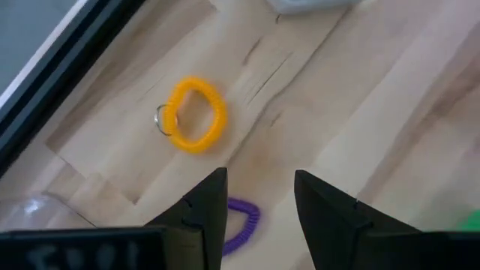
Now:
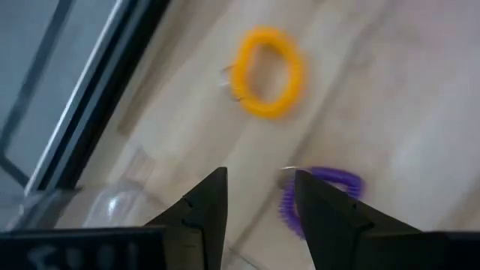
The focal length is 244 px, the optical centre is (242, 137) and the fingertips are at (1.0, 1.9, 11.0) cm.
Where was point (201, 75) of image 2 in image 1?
[137, 107]
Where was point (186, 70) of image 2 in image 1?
[123, 101]
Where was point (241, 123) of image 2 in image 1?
[167, 155]
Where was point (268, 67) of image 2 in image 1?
[197, 110]
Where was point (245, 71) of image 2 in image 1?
[176, 111]
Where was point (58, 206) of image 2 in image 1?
out of view
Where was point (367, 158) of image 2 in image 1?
[268, 192]
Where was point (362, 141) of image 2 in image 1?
[268, 177]
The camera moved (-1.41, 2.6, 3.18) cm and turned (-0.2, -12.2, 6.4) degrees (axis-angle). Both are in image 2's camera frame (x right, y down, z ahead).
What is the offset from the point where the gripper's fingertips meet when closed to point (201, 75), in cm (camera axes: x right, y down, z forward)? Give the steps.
Match in image 1: (137, 107)
Lens distortion: small
Corrected for the turn = (137, 107) rotated by (0.2, 12.2, -6.4) degrees = (192, 116)
Parallax in y = 116 - 75 = 41 px
Pixels from centre = 116 - 137 = -21 px
Depth = (focal length × move down - pixels from centre × move ahead) / parallax = (244 × 2.6 - (-21) × 3.18) / 41 = (634.4 - (-66.78)) / 41 = 701.18 / 41 = 17.1 cm
Right of the camera = (x - centre x) × depth / focal length = (201 - 242) × 17.1 / 244 = -2.9 cm
Down from the camera = (y - centre y) × depth / focal length = (75 - 137) × 17.1 / 244 = -4.3 cm
From the fingertips = (right, down, depth) - fingertips = (-2.9, -4.3, 17.1) - (1.0, 1.9, 11.0) = (-3.9, -6.2, 6.1) cm
If I closed now, would that point be between the fingertips? no
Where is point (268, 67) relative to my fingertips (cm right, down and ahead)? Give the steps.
Match in image 1: (197, 110)
Lens distortion: small
Corrected for the turn = (197, 110) rotated by (0.2, 12.2, -6.4) degrees = (247, 112)
Parallax in y = 112 - 67 = 45 px
Pixels from centre = 112 - 137 = -25 px
Depth = (focal length × move down - pixels from centre × move ahead) / parallax = (244 × 2.6 - (-25) × 3.18) / 45 = (634.4 - (-79.5)) / 45 = 713.9 / 45 = 15.9 cm
Right of the camera = (x - centre x) × depth / focal length = (268 - 242) × 15.9 / 244 = 1.7 cm
Down from the camera = (y - centre y) × depth / focal length = (67 - 137) × 15.9 / 244 = -4.6 cm
From the fingertips = (right, down, depth) - fingertips = (1.7, -4.6, 15.9) - (1.0, 1.9, 11.0) = (0.7, -6.5, 4.9) cm
If I closed now, would that point be between the fingertips? no
